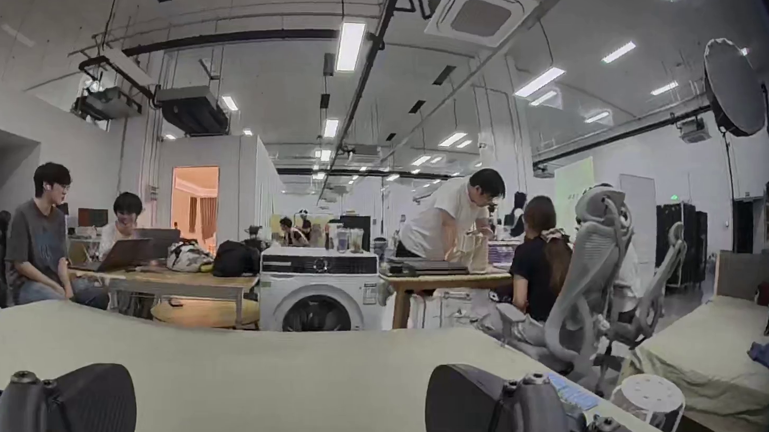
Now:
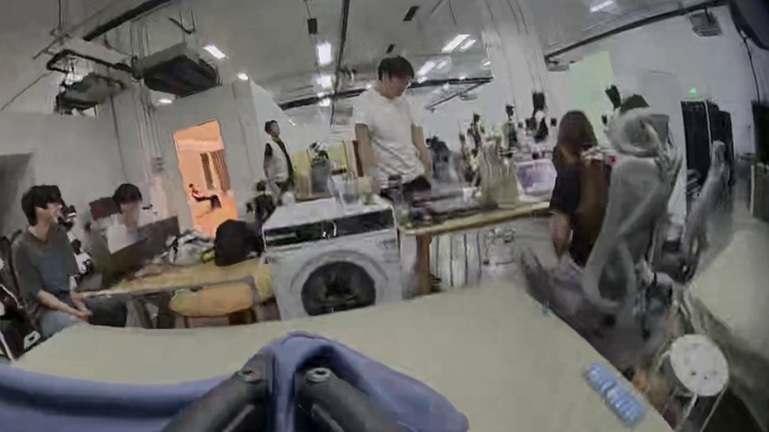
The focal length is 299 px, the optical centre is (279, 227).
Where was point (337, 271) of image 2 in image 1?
[316, 308]
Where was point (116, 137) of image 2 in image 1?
[120, 156]
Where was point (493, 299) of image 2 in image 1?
[463, 335]
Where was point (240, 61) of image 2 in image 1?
[251, 118]
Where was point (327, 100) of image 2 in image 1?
[322, 174]
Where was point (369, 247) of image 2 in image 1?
[352, 287]
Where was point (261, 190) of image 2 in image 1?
[252, 234]
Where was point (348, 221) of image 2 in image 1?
[339, 261]
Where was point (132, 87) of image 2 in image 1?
[148, 113]
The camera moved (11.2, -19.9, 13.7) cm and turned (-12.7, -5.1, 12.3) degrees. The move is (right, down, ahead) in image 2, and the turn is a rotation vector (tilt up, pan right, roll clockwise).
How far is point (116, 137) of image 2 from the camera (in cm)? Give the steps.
In image 1: (120, 156)
Lens distortion: too large to triangulate
Estimated depth ≈ 554.3 cm
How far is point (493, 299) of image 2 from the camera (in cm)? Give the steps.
In image 1: (463, 335)
Lens distortion: too large to triangulate
Estimated depth ≈ 80.9 cm
